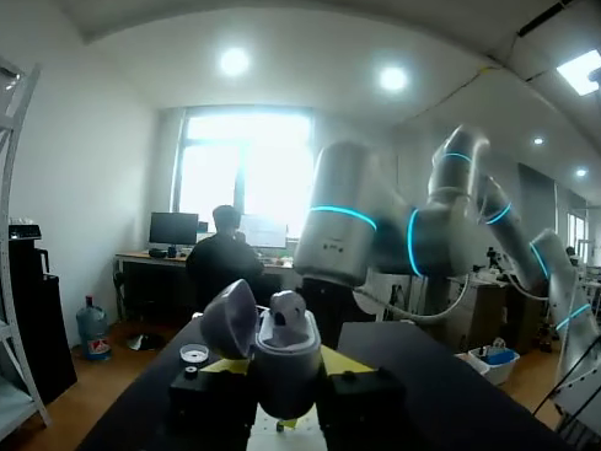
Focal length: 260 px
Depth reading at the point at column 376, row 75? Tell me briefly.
Roughly 2.10 m.
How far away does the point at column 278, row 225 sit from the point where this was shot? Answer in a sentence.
I'd say 2.64 m.
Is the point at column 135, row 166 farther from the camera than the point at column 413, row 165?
no
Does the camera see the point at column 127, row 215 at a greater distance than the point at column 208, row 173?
no
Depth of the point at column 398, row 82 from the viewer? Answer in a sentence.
The point at column 398, row 82 sits about 2.15 m away.
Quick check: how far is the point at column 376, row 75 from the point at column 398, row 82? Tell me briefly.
Somewhere around 0.25 m.
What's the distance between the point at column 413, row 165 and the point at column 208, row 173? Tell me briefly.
approx 2.44 m
